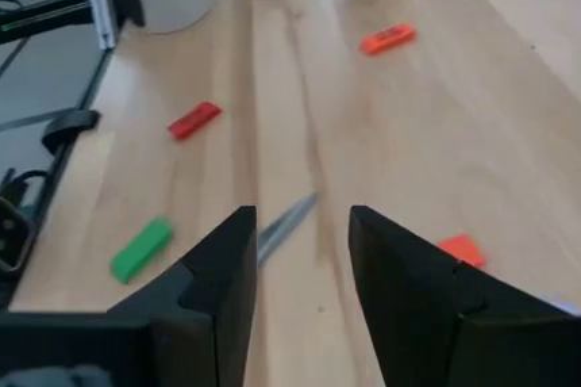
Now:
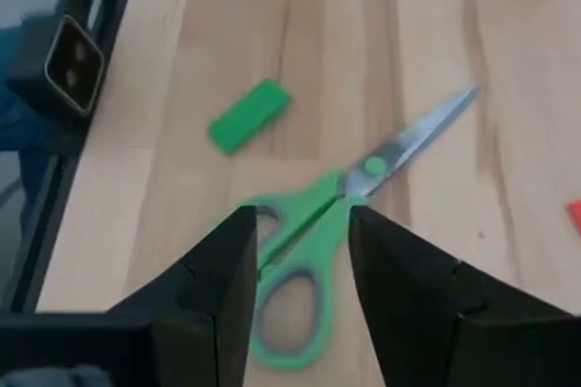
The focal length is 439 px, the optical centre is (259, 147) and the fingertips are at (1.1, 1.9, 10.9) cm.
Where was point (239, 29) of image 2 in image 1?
[141, 184]
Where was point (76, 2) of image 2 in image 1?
[10, 188]
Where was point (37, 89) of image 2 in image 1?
out of view
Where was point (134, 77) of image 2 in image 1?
[58, 237]
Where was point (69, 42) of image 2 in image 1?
[0, 217]
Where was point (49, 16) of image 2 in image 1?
out of view
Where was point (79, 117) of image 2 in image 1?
[5, 274]
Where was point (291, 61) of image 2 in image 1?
[177, 201]
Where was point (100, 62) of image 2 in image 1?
[29, 229]
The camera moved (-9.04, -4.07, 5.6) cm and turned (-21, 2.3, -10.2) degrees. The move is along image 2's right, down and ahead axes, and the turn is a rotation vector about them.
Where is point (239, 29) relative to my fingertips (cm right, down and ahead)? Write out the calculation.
Same point in image 1: (141, 184)
Lens distortion: small
Without the rotation = (141, 184) rotated by (21, -2.3, 10.2) degrees = (126, -5)
Parallax in x = 126 - 239 = -113 px
Pixels from centre = 126 - 259 = -133 px
Depth = (focal length * move right - pixels from centre * move ahead) / parallax = (439 * (-9.04) - (-133) * 5.6) / (-113) = (-3968.56 - (-744.8)) / (-113) = -3223.76 / (-113) = 28.5 cm
Right of the camera = (x - centre x) * depth / focal length = (239 - 259) * 28.5 / 439 = -1.3 cm
Down from the camera = (y - centre y) * depth / focal length = (29 - 147) * 28.5 / 439 = -7.7 cm
Offset = (right, down, depth) - fingertips = (-1.3, -7.7, 28.5) - (1.1, 1.9, 10.9) = (-2.4, -9.6, 17.6) cm
If I closed now, would that point be between the fingertips? no
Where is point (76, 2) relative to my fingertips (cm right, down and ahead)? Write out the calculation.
Same point in image 1: (10, 188)
Lens distortion: small
Without the rotation = (10, 188) rotated by (21, -2.3, 10.2) degrees = (-17, -28)
Parallax in x = -17 - 76 = -93 px
Pixels from centre = -17 - 259 = -276 px
Depth = (focal length * move right - pixels from centre * move ahead) / parallax = (439 * (-9.04) - (-276) * 5.6) / (-93) = (-3968.56 - (-1545.6)) / (-93) = -2422.96 / (-93) = 26.1 cm
Right of the camera ~ -11.0 cm
Down from the camera ~ -8.7 cm
Offset = (right, down, depth) - fingertips = (-11.0, -8.7, 26.1) - (1.1, 1.9, 10.9) = (-12.1, -10.6, 15.2) cm
If I closed now, would that point be between the fingertips? no
